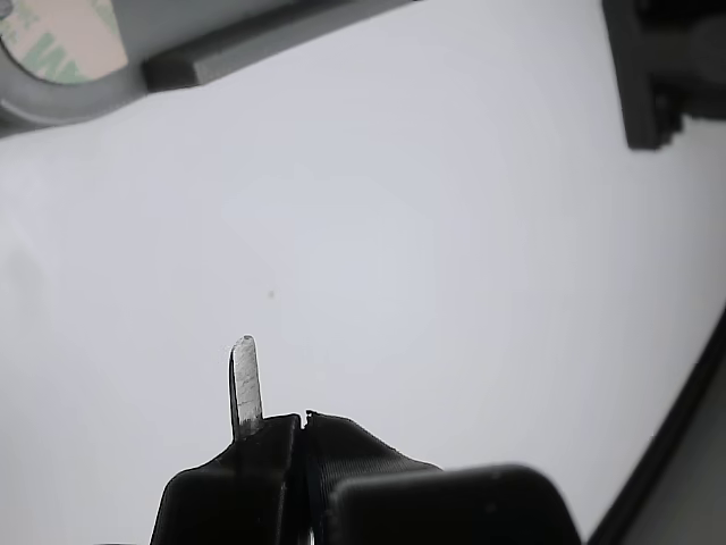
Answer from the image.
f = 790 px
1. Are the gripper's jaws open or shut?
The jaws are shut or very nearly shut.
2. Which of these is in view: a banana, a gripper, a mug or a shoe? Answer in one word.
Gripper
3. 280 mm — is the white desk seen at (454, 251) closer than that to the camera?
No.
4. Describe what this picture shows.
A black gripper with a thin metal strip sticking up beside its tips points over a mostly empty white surface, with grey and dark parts around the edges.
